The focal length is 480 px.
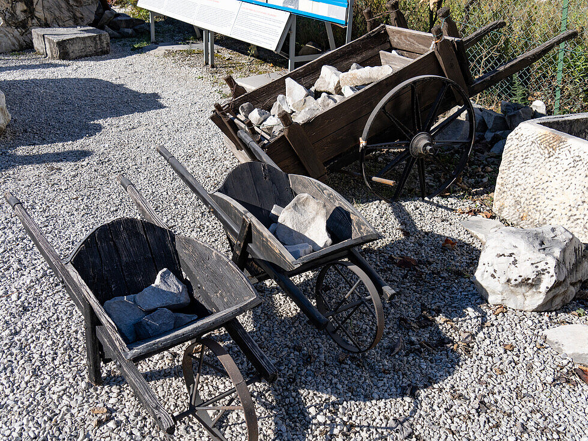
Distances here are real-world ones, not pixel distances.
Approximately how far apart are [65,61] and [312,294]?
25.5ft

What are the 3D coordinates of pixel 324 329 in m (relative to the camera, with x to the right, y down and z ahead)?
(0.20, 0.72, 3.17)

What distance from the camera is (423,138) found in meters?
4.38

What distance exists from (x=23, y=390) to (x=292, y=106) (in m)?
3.30

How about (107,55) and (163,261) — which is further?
(107,55)

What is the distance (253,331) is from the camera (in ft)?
10.6

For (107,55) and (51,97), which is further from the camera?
(107,55)

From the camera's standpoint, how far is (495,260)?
11.5 feet

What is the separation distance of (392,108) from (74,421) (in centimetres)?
346

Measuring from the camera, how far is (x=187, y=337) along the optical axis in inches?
85.3

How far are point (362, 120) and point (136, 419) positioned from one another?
302 centimetres

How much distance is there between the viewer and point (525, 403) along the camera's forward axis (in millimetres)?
2846

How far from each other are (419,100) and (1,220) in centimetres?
397

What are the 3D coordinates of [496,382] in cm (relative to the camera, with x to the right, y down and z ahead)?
(123, 99, 297)

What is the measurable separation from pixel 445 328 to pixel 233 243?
1593 mm

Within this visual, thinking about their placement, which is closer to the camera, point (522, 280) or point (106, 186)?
point (522, 280)

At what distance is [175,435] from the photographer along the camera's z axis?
255 centimetres

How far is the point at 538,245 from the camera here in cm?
344

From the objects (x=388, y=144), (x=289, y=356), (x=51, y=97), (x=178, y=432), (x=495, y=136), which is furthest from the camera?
(x=51, y=97)

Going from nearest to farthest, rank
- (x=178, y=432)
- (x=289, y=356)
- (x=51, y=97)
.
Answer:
1. (x=178, y=432)
2. (x=289, y=356)
3. (x=51, y=97)

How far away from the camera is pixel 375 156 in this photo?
17.6 ft

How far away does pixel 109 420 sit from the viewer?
260 centimetres

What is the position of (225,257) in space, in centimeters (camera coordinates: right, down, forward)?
(-37, 20, 258)
